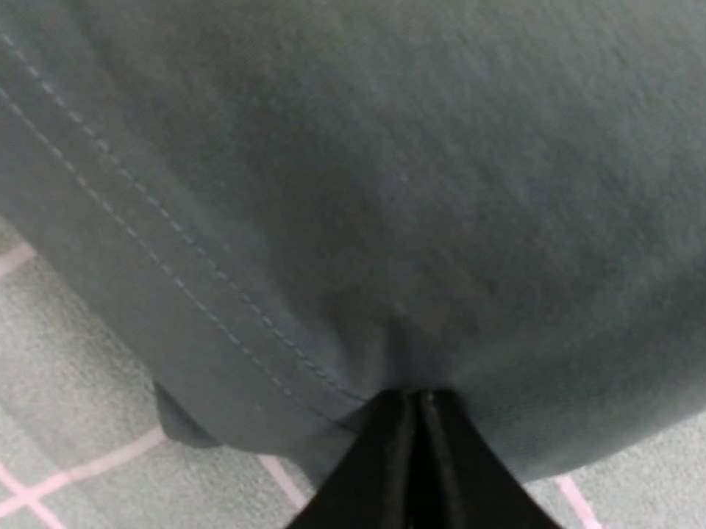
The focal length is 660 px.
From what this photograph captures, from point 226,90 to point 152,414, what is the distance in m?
0.058

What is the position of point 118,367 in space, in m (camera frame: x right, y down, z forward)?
(-0.040, 0.018, 0.116)

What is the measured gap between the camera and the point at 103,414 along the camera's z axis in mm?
120

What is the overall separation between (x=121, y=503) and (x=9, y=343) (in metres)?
0.036

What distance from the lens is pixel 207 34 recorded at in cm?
9.5

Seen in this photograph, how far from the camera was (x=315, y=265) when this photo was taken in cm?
10.6

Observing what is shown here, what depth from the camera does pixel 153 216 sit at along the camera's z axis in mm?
105

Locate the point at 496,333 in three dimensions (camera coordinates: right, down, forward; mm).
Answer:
(24, 11, 107)

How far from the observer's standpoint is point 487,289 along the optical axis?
10.5cm

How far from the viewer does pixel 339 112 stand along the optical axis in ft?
0.320

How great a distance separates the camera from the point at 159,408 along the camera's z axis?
11.8 centimetres

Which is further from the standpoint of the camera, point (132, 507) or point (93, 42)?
point (132, 507)

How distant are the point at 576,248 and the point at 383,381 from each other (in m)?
0.039

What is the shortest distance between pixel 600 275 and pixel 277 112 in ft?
0.182

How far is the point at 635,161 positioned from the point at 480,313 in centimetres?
3.3

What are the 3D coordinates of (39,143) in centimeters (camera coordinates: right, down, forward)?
(-4.6, -1.8, 10.2)

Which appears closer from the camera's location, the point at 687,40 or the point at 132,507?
the point at 687,40

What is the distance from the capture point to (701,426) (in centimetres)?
11.2

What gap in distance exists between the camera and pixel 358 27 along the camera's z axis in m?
0.093

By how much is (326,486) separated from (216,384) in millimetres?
38
